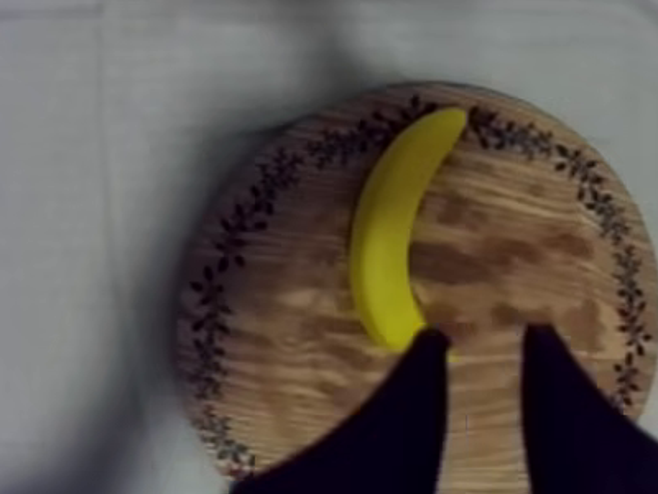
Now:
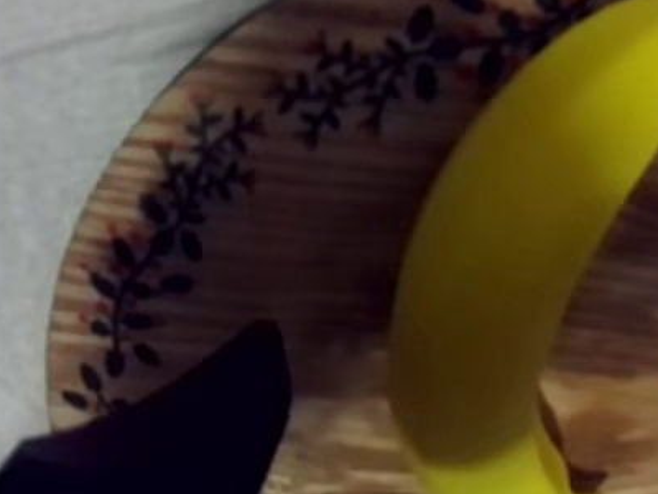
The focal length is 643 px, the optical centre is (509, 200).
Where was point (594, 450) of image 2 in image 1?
[443, 324]
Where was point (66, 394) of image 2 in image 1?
[192, 283]
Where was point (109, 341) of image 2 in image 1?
[222, 253]
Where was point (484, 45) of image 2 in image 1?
[383, 132]
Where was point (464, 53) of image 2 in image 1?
[376, 135]
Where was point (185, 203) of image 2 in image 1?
[269, 190]
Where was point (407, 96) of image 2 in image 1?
[356, 151]
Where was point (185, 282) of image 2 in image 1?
[263, 225]
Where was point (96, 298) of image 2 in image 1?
[221, 231]
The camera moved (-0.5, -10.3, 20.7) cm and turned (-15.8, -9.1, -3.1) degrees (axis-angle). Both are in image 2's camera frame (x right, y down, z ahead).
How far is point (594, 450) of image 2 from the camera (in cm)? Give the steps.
Match in image 1: (443, 324)
Lens distortion: too large to triangulate
Depth ≈ 17.7 cm
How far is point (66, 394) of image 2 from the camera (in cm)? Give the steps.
Match in image 1: (192, 283)
Lens distortion: too large to triangulate
Depth ≈ 13.0 cm
